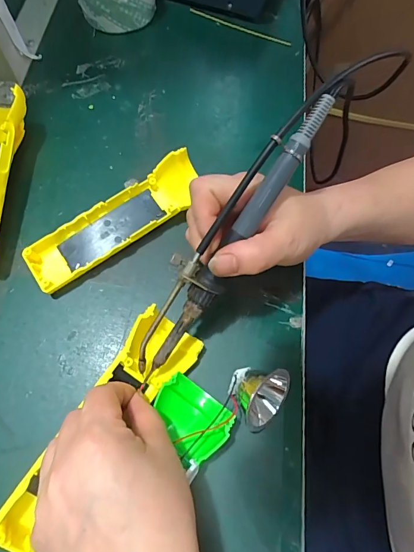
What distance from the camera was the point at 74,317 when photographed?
0.292 metres

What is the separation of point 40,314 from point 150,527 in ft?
0.580

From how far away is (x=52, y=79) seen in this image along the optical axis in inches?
14.93

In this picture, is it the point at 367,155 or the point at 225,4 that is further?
the point at 367,155

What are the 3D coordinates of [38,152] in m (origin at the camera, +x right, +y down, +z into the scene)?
(-0.165, -0.122, 0.347)

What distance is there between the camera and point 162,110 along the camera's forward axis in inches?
14.49

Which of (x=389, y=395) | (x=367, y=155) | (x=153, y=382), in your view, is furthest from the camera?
(x=367, y=155)

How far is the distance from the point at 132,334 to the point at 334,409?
243 mm

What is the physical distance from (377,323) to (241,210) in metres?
0.259

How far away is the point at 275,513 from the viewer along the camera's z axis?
261mm

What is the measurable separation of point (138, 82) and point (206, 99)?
0.075m

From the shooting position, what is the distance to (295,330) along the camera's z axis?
30.2 centimetres

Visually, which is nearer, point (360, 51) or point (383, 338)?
point (383, 338)

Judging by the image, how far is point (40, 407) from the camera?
0.892ft

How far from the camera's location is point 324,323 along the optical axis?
1.406 feet

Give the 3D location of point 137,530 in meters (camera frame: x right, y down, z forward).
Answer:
(-0.031, 0.110, 0.173)

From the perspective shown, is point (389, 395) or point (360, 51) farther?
point (360, 51)

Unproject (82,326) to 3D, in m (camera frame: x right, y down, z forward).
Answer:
(-0.098, 0.039, 0.290)

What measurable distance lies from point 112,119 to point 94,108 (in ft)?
0.087

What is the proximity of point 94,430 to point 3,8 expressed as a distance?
1.261 ft

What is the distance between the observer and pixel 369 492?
354 millimetres

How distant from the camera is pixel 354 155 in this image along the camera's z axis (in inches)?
29.15

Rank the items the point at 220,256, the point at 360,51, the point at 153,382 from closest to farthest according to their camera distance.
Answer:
the point at 220,256 < the point at 153,382 < the point at 360,51
